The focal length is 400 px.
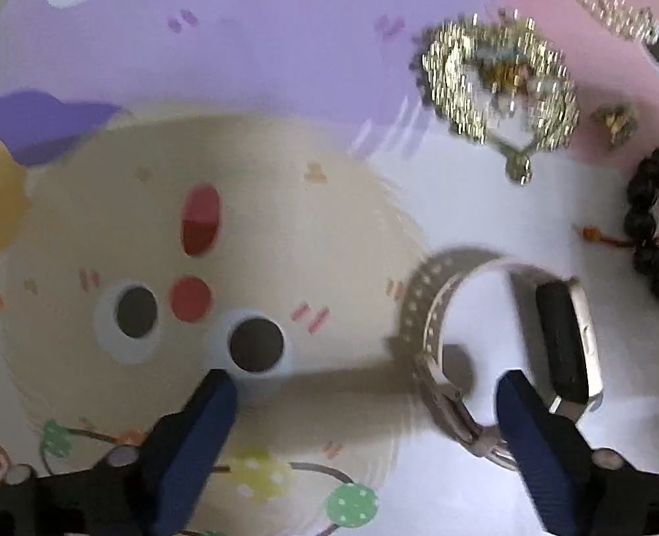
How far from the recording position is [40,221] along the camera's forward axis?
0.441 feet

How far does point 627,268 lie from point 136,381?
197 mm

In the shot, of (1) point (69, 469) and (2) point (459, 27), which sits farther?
(2) point (459, 27)

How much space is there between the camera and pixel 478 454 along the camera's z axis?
0.350ft

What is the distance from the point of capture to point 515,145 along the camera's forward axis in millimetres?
144

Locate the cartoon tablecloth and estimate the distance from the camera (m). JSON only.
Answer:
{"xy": [297, 89], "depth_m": 0.145}

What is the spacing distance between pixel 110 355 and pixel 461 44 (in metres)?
0.18

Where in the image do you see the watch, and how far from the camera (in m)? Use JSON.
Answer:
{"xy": [501, 345], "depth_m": 0.131}

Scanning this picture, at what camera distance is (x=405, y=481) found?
0.12 m

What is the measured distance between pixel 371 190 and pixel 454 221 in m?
0.03

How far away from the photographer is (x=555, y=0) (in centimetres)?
16.3

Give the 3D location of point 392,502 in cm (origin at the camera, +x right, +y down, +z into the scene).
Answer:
(2.0, 8.0, 12.1)

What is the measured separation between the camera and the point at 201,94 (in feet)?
0.47

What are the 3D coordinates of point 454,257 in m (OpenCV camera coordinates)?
(0.043, -0.004, 0.135)

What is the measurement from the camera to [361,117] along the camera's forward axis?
144 mm

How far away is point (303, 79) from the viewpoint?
14.6 centimetres

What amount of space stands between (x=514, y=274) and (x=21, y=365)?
0.20m

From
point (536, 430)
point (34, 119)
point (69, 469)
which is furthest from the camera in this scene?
point (34, 119)
